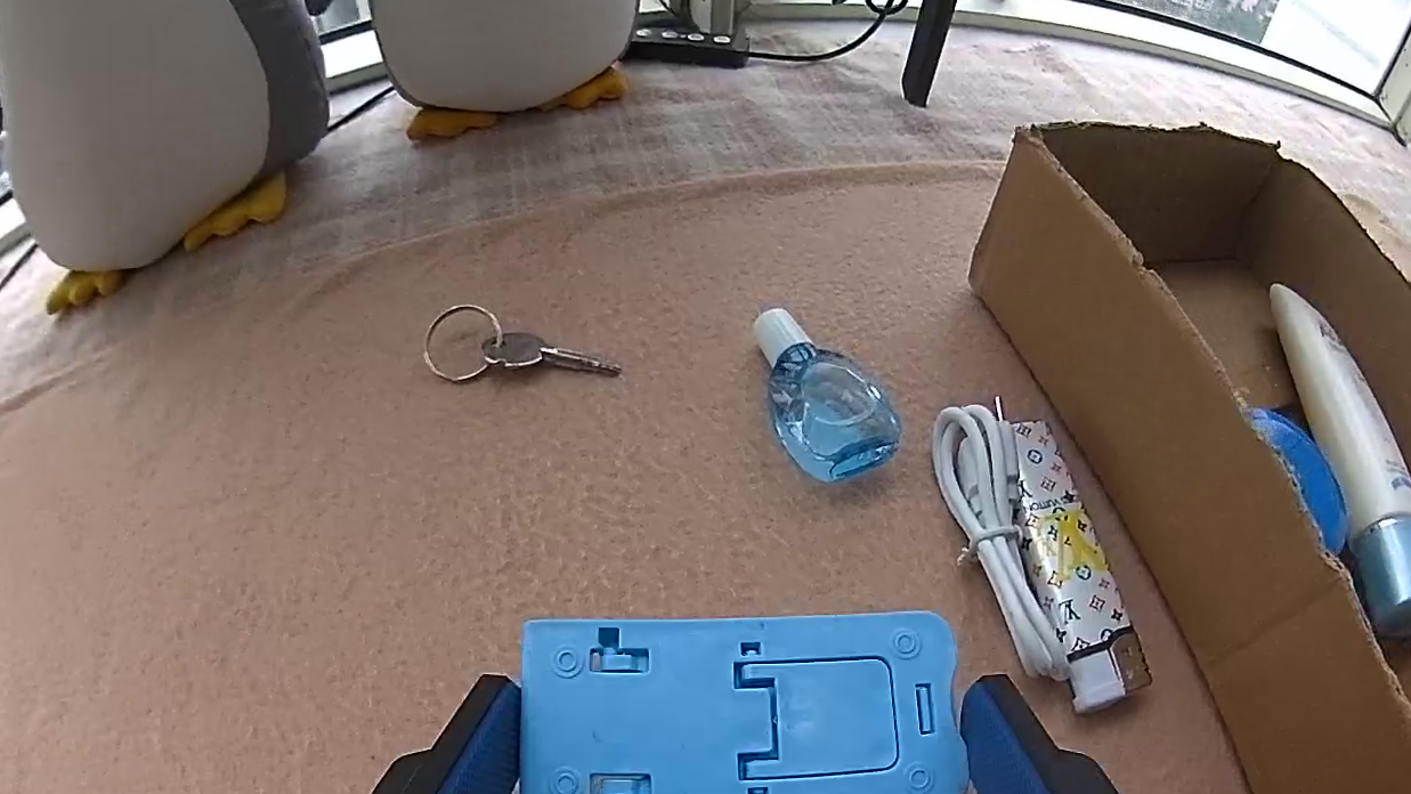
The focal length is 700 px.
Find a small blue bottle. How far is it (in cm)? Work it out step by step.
Position in the image: (828, 413)
Edges: (769, 415), (862, 369)
Size in the image = √((862 - 769)² + (415 - 369)²) = 104 px
True size ≈ 2.7 cm
Distance from the camera = focal length · true size / size in the image = 700 · 2.7 / 104 = 18.2 cm
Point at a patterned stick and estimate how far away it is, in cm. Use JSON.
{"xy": [1073, 561], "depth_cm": 16.2}
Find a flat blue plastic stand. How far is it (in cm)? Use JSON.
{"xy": [737, 721], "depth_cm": 10.9}
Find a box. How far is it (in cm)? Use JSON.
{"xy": [1136, 333], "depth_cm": 15.1}
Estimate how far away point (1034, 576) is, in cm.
16.6
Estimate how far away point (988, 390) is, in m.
0.202
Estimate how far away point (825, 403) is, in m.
0.175
